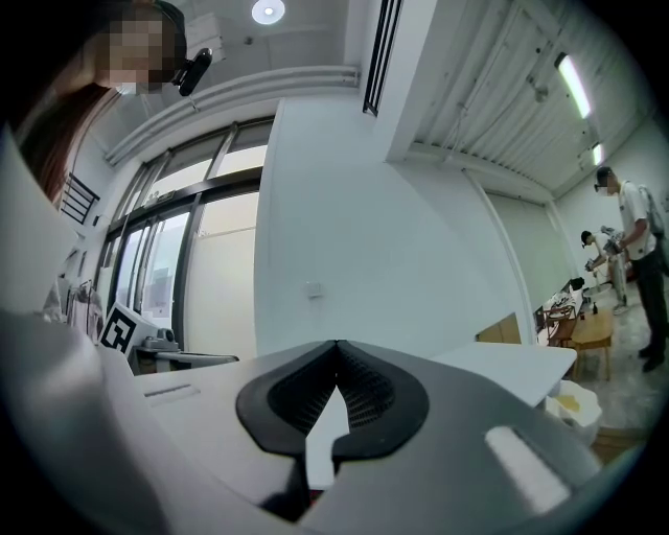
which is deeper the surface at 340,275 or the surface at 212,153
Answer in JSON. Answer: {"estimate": "surface at 212,153"}
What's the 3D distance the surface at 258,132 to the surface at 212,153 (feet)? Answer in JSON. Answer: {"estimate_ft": 3}
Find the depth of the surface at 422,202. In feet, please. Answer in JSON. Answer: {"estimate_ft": 4}
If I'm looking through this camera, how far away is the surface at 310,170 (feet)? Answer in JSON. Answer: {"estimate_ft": 4}
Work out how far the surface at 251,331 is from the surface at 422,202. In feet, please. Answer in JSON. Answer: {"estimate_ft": 6}
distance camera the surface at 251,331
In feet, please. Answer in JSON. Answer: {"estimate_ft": 4}
